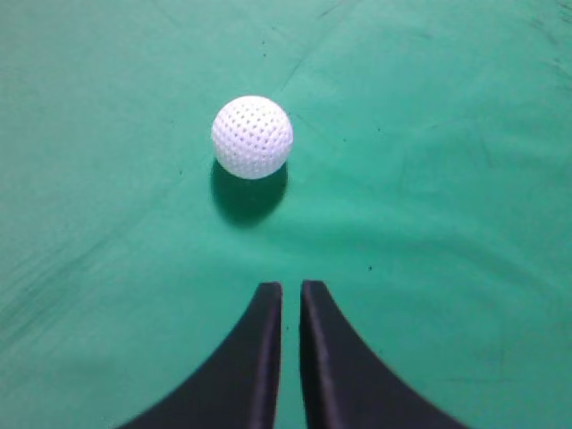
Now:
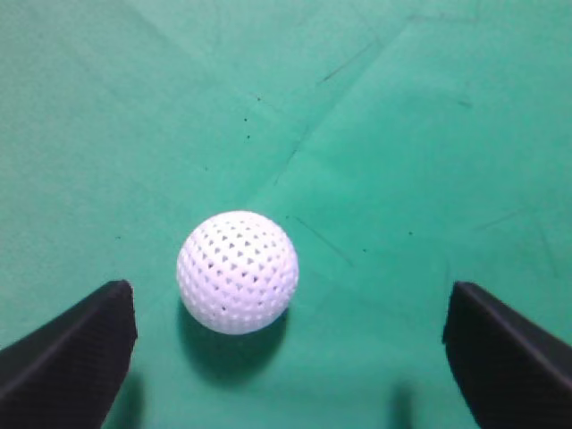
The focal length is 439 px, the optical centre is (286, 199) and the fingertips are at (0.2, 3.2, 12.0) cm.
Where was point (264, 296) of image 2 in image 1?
[267, 144]
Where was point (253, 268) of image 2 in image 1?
[261, 128]
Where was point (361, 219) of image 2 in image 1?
[343, 118]
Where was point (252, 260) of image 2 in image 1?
[260, 123]
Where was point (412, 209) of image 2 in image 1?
[381, 112]
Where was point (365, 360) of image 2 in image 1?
[339, 215]
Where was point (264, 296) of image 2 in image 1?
[266, 144]
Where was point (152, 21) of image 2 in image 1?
out of view
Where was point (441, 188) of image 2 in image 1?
[404, 98]
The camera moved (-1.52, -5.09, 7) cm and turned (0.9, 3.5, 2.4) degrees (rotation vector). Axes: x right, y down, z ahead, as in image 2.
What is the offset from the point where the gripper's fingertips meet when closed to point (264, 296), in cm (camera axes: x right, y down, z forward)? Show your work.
Match in image 1: (267, 144)
Lens distortion: small
Without the rotation = (267, 144) rotated by (-0.9, -3.5, -2.4) degrees = (238, 152)
Disparity in y = 152 − 296 = -144 px
Pixels from centre = 152 − 199 = -47 px
Depth = (focal length × move down − pixels from centre × move ahead) / disparity = (439 × (-5.09) − (-47) × 7) / (-144) = (-2234.51 − (-329)) / (-144) = -1905.51 / (-144) = 13.2 cm
Right of the camera = (x − centre x) × depth / focal length = (264 − 286) × 13.2 / 439 = -0.7 cm
Down from the camera = (y − centre y) × depth / focal length = (296 − 199) × 13.2 / 439 = 2.9 cm
Offset = (right, down, depth) − fingertips = (-0.7, 2.9, 13.2) − (0.2, 3.2, 12.0) = (-0.9, -0.3, 1.2) cm
If I closed now, would that point be between the fingertips? maybe
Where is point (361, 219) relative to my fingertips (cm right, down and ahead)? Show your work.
Match in image 1: (343, 118)
Lens distortion: small
Without the rotation = (343, 118) rotated by (-0.9, -3.5, -2.4) degrees = (313, 124)
Disparity in y = 124 − 219 = -95 px
Pixels from centre = 124 − 199 = -75 px
Depth = (focal length × move down − pixels from centre × move ahead) / disparity = (439 × (-5.09) − (-75) × 7) / (-95) = (-2234.51 − (-525)) / (-95) = -1709.51 / (-95) = 18.0 cm
Right of the camera = (x − centre x) × depth / focal length = (361 − 286) × 18.0 / 439 = 3.1 cm
Down from the camera = (y − centre y) × depth / focal length = (219 − 199) × 18.0 / 439 = 0.8 cm
Offset = (right, down, depth) − fingertips = (3.1, 0.8, 18.0) − (0.2, 3.2, 12.0) = (2.9, -2.4, 6.0) cm
If I closed now, would that point be between the fingertips? no
